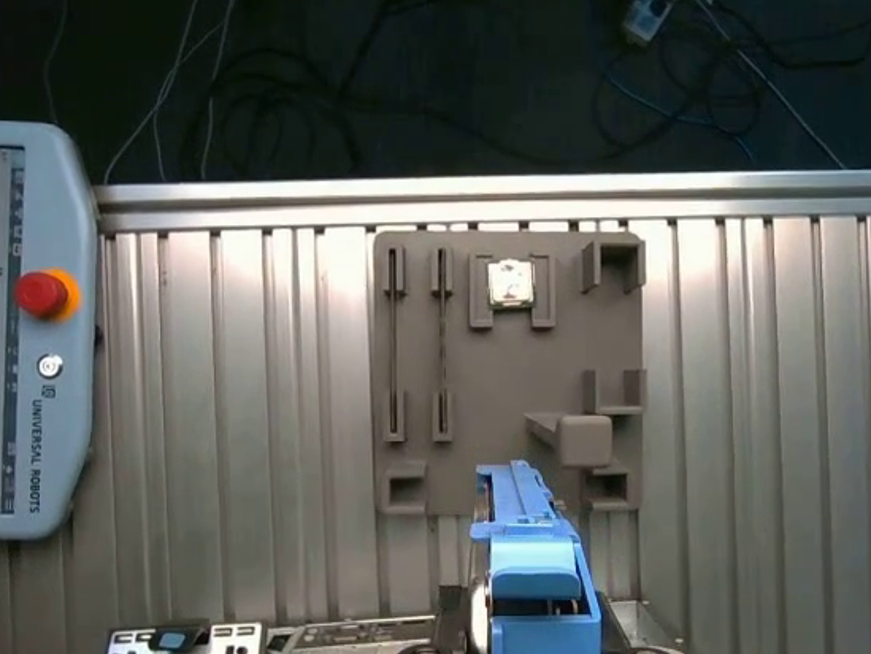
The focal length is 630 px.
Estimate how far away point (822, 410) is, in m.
0.505
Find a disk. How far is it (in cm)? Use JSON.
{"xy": [479, 621], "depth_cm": 12.2}
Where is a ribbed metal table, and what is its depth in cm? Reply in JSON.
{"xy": [800, 397], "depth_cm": 50.4}
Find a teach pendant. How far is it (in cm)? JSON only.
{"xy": [23, 335], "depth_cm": 43.6}
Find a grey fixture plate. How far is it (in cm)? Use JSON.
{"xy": [510, 365], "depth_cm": 48.3}
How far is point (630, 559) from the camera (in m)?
0.496
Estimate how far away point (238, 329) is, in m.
0.482
